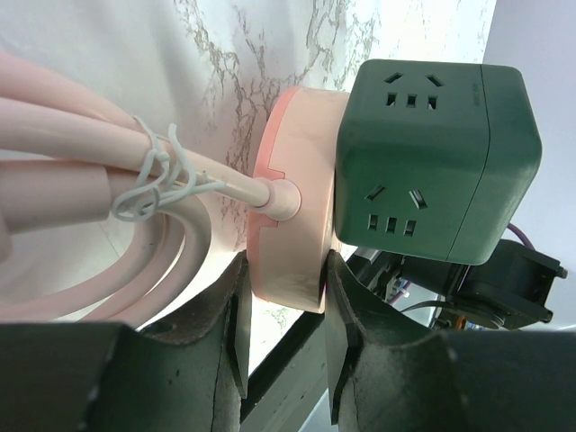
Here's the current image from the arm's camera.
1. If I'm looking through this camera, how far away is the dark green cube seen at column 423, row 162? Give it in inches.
4.1 inches.
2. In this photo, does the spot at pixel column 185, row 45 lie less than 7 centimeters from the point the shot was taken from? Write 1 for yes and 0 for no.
0
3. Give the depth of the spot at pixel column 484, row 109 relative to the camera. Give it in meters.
0.107 meters.
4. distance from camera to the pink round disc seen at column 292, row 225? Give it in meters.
0.121 meters.
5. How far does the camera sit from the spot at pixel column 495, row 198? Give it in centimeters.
10.5 centimeters.
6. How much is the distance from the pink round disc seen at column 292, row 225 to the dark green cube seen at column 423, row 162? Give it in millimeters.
46 millimeters.
